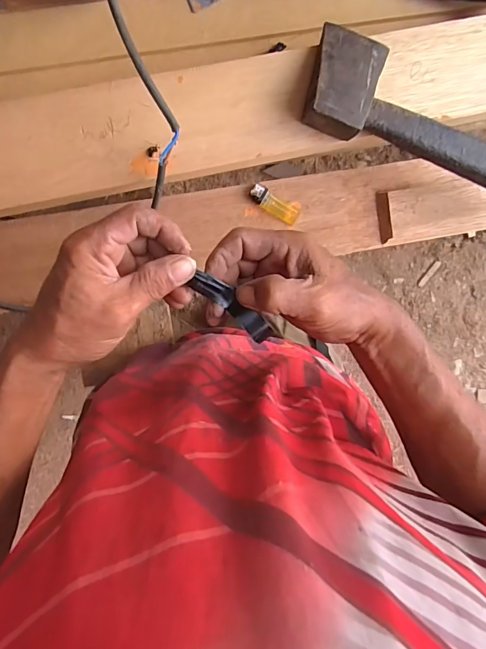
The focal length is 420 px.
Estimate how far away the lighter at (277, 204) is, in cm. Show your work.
Endpoints: (249, 189), (298, 218)
Physical size ≈ 6.8 cm
Apparent size = sqrt((298 - 249)^2 + (218 - 189)^2) = 57 px
Distance = focal length * physical size / apparent size = 420 * 6.8 / 57 = 50.1 cm
